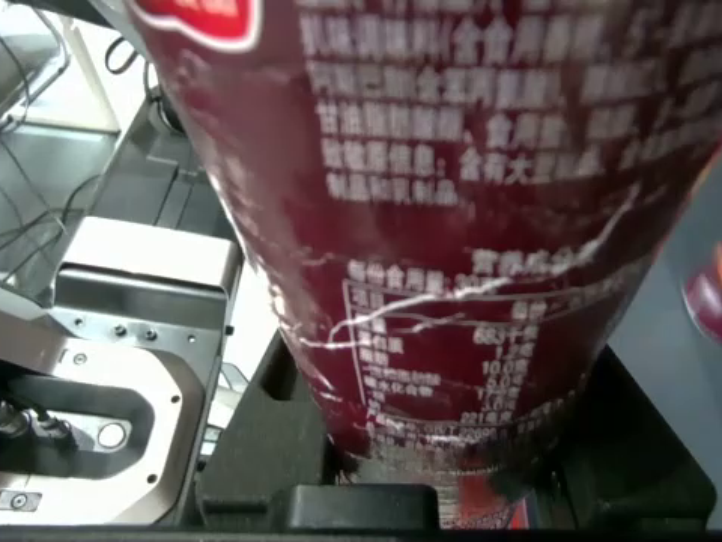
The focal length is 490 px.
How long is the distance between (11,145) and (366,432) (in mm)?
1845

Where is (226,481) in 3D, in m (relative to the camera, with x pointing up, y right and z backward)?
(-0.030, -0.019, -0.072)

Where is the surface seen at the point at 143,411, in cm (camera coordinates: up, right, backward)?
(-9.9, -15.3, -35.6)

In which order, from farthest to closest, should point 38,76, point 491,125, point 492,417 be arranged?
1. point 38,76
2. point 492,417
3. point 491,125

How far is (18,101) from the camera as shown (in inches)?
63.20

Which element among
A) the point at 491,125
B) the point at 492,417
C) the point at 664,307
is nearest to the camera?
the point at 491,125

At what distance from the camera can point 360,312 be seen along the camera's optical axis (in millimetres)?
54

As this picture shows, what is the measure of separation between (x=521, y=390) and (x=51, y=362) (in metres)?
0.375

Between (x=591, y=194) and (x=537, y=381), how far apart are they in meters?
0.028

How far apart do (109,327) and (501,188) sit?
1.346 feet

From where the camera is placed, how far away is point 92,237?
404 millimetres

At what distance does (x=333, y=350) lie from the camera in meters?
0.060

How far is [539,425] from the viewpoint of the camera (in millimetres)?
69

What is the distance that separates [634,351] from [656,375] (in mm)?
17

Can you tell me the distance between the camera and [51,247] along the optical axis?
4.383 ft

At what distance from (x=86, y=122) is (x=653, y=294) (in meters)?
1.696

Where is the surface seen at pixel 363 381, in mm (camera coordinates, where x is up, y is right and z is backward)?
(-14, 0, -63)

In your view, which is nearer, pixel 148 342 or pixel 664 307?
pixel 664 307

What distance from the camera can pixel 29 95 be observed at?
162.5cm

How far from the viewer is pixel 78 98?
162.3 cm

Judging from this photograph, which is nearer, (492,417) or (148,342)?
(492,417)

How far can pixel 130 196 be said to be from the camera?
439 mm
